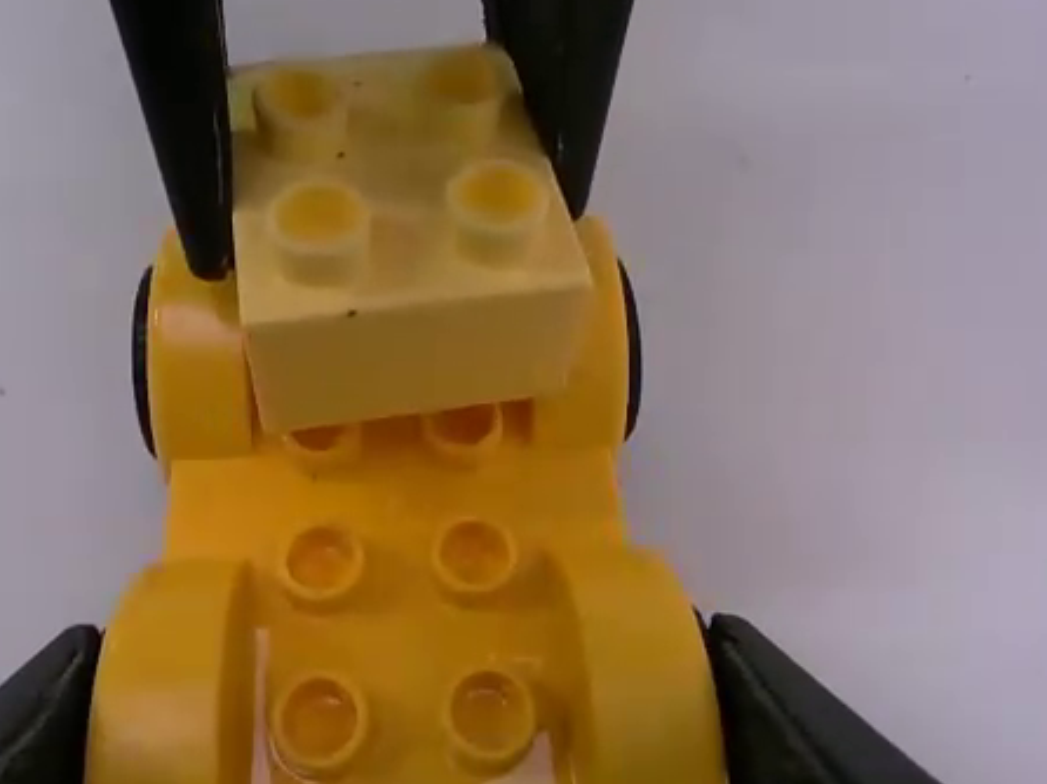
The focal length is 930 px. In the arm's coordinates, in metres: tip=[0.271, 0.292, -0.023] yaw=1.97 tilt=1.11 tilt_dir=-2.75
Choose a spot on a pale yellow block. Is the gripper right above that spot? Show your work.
Pale yellow block: at (414, 280)
Spot straight below the gripper: (411, 676)
Offset right in the picture: about 0.000 m
Offset up in the picture: about 0.028 m
Picture right, in the arm's axes = (cos(yaw), sin(yaw)) = (cos(1.97), sin(1.97)) = (-0.389, 0.921)
Picture up, in the arm's axes = (-sin(yaw), cos(yaw)) = (-0.921, -0.389)
Move = offset right * picture right + offset up * picture up = 0.000 * (-0.389, 0.921) + 0.028 * (-0.921, -0.389) = (-0.026, -0.011) m
Target = tip + move = (0.271, 0.292) + (-0.026, -0.011) = (0.245, 0.281) m
Length of the move = sqrt((-0.026)^2 + (-0.011)^2) = 0.028 m
Lined up (within 0.02 m)? 0.028 >= 0.02, so no
